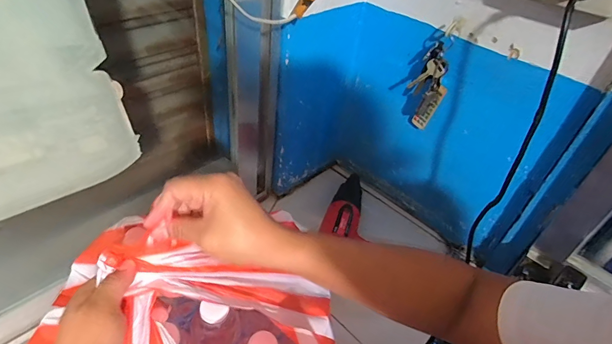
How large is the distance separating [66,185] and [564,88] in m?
0.69

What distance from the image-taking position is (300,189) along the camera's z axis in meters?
0.85

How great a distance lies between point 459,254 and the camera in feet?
2.43

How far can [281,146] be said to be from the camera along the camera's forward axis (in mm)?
735

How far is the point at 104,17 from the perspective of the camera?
0.65 m

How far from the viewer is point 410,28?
63.7 cm

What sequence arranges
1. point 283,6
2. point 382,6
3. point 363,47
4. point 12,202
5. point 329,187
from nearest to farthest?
1. point 12,202
2. point 283,6
3. point 382,6
4. point 363,47
5. point 329,187

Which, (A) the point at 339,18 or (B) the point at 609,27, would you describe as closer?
(B) the point at 609,27

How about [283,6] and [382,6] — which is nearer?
[283,6]

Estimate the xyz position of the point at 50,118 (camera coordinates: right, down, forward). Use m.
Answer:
(-0.294, -0.062, 0.421)

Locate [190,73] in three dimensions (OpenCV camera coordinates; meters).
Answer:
(-0.267, -0.226, 0.843)

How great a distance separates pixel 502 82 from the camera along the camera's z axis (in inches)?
22.19

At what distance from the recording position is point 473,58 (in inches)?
22.32

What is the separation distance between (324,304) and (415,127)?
418mm

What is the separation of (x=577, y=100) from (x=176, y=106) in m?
0.76

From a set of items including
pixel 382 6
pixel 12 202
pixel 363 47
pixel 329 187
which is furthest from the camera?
pixel 329 187

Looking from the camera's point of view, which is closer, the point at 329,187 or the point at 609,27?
the point at 609,27

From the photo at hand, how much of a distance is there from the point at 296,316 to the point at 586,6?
18.55 inches

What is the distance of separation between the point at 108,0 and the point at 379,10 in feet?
1.58

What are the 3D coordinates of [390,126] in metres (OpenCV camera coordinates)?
(0.173, -0.094, 0.745)

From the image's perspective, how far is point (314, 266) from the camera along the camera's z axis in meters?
0.33

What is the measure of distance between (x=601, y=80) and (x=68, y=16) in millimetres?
646

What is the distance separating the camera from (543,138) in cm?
56.5
